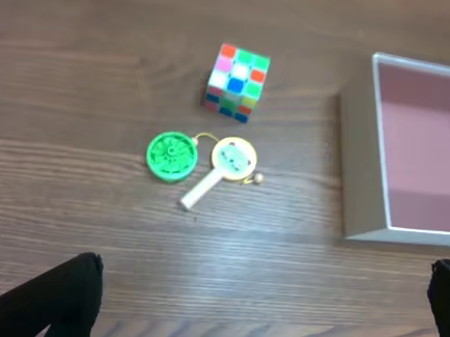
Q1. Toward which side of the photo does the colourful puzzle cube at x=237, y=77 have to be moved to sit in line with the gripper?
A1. Right.

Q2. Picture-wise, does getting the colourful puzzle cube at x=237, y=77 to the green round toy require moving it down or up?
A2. Down.

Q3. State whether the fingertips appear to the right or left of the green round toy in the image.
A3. Right.

